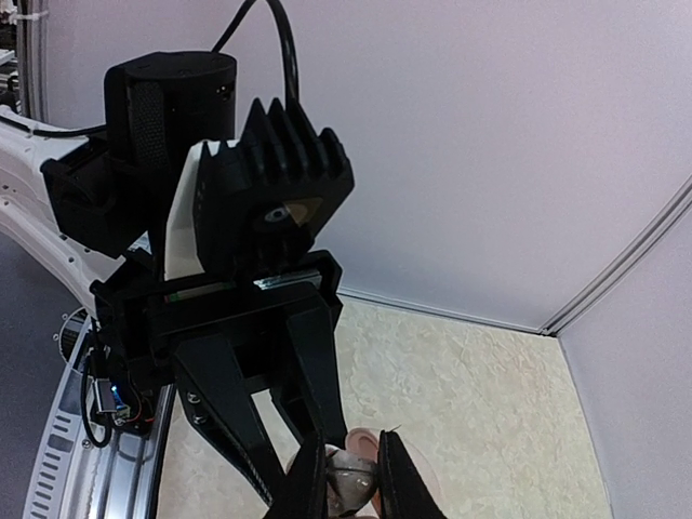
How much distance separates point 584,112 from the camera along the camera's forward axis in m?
0.394

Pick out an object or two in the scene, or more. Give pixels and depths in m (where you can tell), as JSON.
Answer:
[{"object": "pink case", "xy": [364, 439]}, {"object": "earbud", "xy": [354, 471], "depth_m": 0.083}]

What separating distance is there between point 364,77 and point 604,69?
1.018 feet

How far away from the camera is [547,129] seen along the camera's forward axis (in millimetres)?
416

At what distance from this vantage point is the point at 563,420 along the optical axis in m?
0.545

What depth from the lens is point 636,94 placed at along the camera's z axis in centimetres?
36.3

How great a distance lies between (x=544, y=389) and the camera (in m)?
0.580

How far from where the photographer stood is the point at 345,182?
9.0 centimetres

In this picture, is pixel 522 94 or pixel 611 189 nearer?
pixel 522 94

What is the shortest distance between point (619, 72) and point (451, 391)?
50.8 cm

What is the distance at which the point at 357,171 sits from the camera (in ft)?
1.527

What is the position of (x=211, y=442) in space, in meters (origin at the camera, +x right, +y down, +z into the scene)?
(-0.057, 0.077, 0.134)

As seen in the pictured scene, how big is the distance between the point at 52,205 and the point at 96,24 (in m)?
0.268

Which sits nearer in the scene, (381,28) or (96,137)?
(96,137)

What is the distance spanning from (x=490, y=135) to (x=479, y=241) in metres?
0.186

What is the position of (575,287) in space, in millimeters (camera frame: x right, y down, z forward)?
(466, 59, 655)

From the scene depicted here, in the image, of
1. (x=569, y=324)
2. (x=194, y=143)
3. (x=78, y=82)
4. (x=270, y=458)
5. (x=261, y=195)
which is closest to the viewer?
(x=261, y=195)

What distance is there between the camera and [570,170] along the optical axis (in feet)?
1.508
